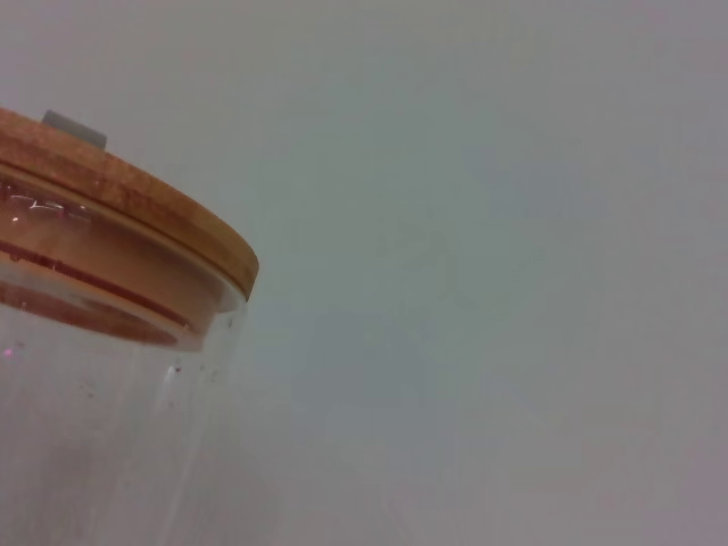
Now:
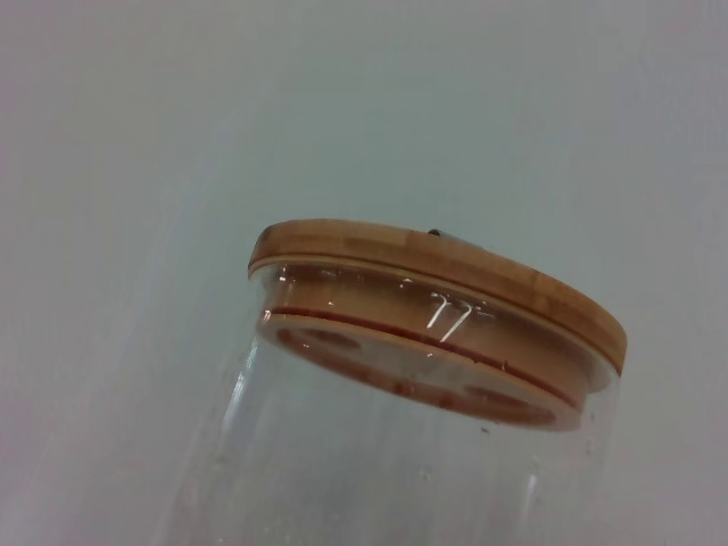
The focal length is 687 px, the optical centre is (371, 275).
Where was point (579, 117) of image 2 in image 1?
[293, 25]
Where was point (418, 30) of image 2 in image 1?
out of view
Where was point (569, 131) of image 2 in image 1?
[282, 39]
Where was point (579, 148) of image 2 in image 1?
[290, 59]
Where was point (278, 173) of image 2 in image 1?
out of view
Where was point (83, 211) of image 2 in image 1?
out of view
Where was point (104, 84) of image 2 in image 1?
out of view
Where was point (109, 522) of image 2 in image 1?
out of view
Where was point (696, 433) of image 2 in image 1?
[368, 359]
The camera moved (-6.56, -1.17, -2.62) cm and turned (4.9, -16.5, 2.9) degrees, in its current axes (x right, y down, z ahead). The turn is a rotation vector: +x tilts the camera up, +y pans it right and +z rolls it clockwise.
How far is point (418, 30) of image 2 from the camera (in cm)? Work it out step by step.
In image 1: out of view, so can't triangulate
Depth ~ 51.5 cm
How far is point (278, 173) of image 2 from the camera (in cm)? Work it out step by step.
In image 1: out of view, so can't triangulate
Depth ~ 52.9 cm
